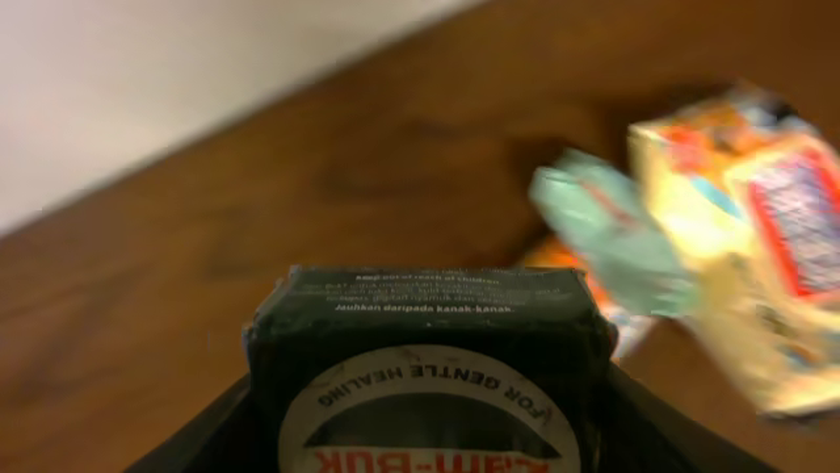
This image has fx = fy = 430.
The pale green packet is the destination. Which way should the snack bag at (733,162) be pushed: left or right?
left
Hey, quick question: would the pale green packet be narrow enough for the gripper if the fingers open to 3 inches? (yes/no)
yes
